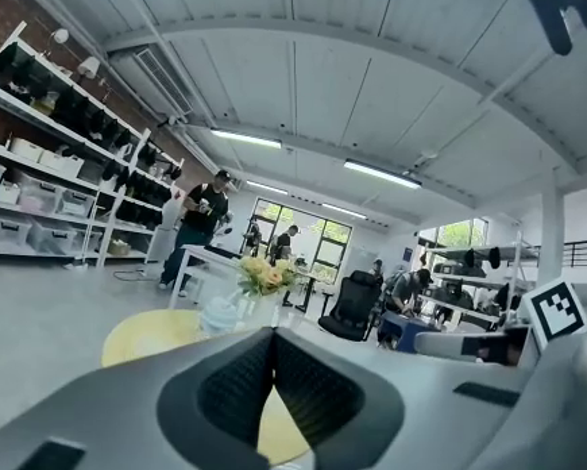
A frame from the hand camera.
Can you tell me which is farther away, the point at (120, 173) or the point at (296, 212)?

The point at (296, 212)

Can you tell me which is farther away, the point at (324, 185) or the point at (338, 131)?

The point at (324, 185)

Can you tell me which is farther away, the point at (107, 208) or the point at (445, 166)?

The point at (445, 166)

